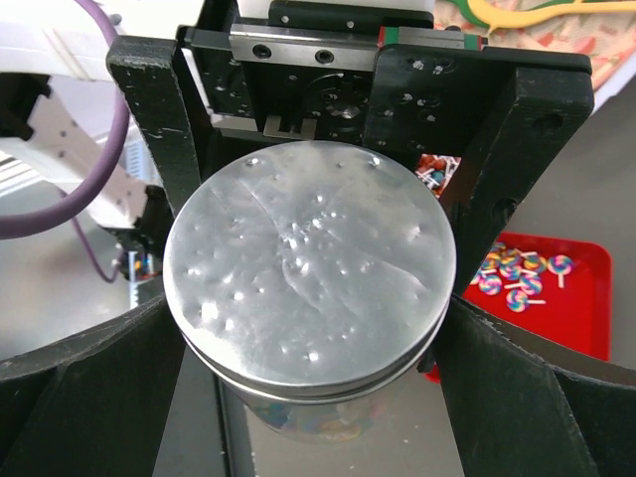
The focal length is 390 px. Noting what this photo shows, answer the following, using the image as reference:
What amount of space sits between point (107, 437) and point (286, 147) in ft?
0.31

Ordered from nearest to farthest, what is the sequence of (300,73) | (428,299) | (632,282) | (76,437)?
(76,437) → (428,299) → (300,73) → (632,282)

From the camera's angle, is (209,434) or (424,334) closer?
(424,334)

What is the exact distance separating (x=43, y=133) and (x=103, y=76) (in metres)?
0.16

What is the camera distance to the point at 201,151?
5.45 inches

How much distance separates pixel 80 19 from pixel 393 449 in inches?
19.49

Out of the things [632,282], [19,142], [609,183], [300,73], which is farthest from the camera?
[609,183]

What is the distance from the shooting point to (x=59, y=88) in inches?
27.24

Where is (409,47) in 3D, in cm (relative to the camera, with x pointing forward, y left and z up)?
(10.8, -2.6, 5.4)

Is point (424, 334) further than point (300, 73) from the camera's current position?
No

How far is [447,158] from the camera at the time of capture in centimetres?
55.6

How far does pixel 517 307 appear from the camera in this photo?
471 millimetres

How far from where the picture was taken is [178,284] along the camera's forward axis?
0.342ft

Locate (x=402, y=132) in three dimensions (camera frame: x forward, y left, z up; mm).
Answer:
(139, -30, 39)

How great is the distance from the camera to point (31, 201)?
2.587 ft

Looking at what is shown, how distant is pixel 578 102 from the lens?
102 millimetres

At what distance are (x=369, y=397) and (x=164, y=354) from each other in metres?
0.06

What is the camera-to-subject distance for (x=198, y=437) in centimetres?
52.0

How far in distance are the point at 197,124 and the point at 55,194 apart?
0.81m

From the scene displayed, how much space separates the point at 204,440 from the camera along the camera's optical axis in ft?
1.70

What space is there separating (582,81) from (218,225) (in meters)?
0.11

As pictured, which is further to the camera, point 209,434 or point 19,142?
point 209,434

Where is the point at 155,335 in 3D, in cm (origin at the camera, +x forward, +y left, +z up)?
(11.1, 4.6, -2.7)
